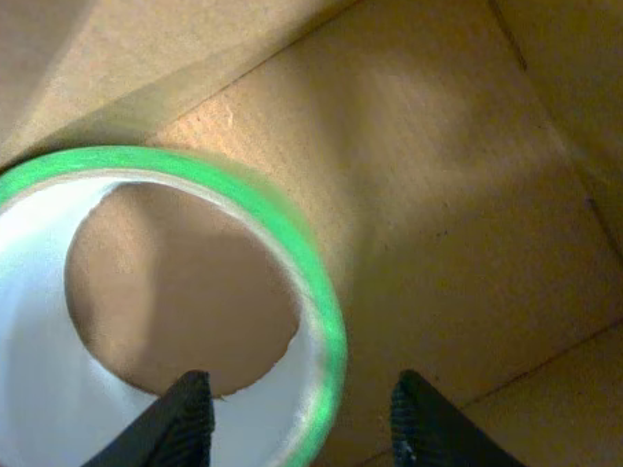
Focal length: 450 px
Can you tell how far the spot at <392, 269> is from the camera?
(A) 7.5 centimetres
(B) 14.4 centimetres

(B) 14.4 centimetres

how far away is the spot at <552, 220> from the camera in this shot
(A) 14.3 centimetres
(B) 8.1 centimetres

(A) 14.3 centimetres

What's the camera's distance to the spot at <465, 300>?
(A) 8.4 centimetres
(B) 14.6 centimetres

(B) 14.6 centimetres

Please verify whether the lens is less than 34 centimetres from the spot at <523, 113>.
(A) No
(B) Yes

(B) Yes

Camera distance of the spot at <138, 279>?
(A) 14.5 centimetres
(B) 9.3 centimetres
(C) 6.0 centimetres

(A) 14.5 centimetres

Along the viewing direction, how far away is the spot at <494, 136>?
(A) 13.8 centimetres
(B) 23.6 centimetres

(A) 13.8 centimetres

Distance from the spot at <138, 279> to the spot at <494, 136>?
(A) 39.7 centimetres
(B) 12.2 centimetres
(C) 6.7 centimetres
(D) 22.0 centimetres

(B) 12.2 centimetres

